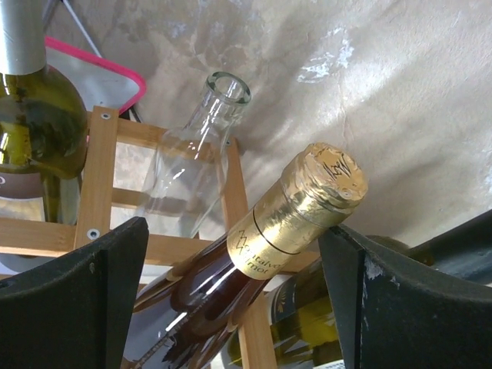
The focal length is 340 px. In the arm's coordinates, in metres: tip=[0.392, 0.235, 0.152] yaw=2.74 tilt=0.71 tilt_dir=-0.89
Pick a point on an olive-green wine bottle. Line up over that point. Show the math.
Olive-green wine bottle: at (13, 108)
Going straight down, the gripper lands at: (232, 224)
Offset right in the image ≈ -0.122 m
Offset up in the image ≈ 0.036 m
Image right, in the arm's axes = (cos(yaw), sin(yaw)) = (cos(2.74), sin(2.74)) = (-0.920, 0.391)
Image up, in the arm's axes = (-sin(yaw), cos(yaw)) = (-0.391, -0.920)
Move = offset right · image right + offset up · image up = -0.122 · (-0.920, 0.391) + 0.036 · (-0.391, -0.920) = (0.098, -0.081) m
New position = tip + move = (0.392, 0.235) + (0.098, -0.081) = (0.490, 0.154) m
Distance to move = √(0.098² + (-0.081)²) = 0.127 m
Already lined up (within 0.02 m)? 0.127 ≥ 0.02, so no
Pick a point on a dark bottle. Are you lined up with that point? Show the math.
Dark bottle: at (192, 305)
Going straight down, the gripper lands at: (232, 224)
Offset right in the image ≈ -0.017 m
Offset up in the image ≈ -0.055 m
Image right, in the arm's axes = (cos(yaw), sin(yaw)) = (cos(2.74), sin(2.74)) = (-0.920, 0.391)
Image up, in the arm's axes = (-sin(yaw), cos(yaw)) = (-0.391, -0.920)
Move = offset right · image right + offset up · image up = -0.017 · (-0.920, 0.391) + (-0.055) · (-0.391, -0.920) = (0.037, 0.044) m
New position = tip + move = (0.392, 0.235) + (0.037, 0.044) = (0.429, 0.279) m
Distance to move = √(0.037² + 0.044²) = 0.057 m
Lined up (within 0.02 m)? 0.057 ≥ 0.02, so no
